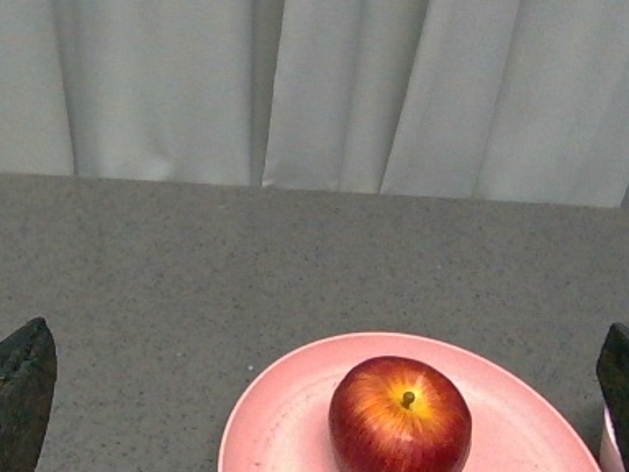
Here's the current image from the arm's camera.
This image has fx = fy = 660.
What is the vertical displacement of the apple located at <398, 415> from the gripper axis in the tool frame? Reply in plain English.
The apple located at <398, 415> is 20.1 cm down.

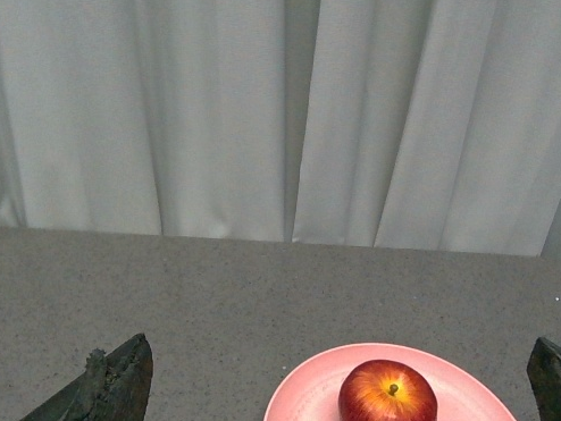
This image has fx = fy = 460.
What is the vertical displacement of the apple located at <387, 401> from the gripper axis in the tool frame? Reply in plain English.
The apple located at <387, 401> is 20.1 cm down.

